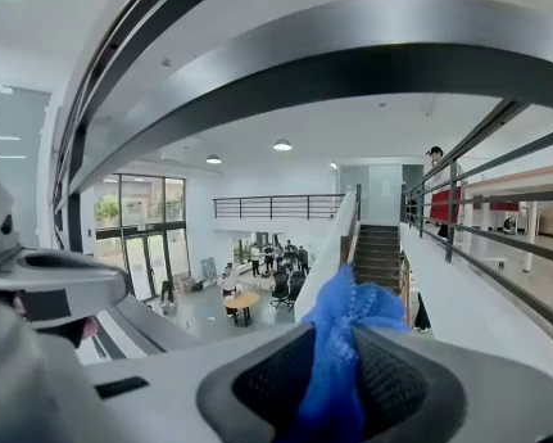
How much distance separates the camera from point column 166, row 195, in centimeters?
around 754.1 cm
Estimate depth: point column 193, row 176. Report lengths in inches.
around 325.9 in
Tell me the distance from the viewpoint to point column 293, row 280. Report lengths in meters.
around 6.381 m
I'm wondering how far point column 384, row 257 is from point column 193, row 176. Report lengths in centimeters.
around 792.0 cm
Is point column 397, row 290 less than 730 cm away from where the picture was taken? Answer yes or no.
yes
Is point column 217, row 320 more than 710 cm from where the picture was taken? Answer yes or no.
no
